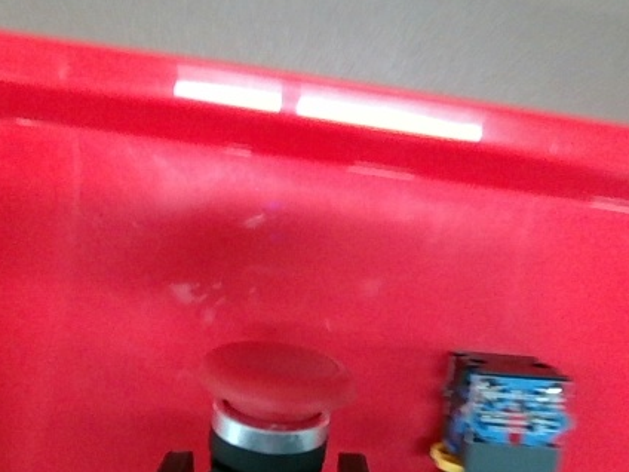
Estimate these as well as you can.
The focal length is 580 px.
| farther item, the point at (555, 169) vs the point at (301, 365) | point at (555, 169) |
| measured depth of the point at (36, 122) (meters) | 0.195 |
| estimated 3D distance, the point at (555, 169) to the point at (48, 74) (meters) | 0.156 |
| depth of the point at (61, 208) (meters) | 0.200 |
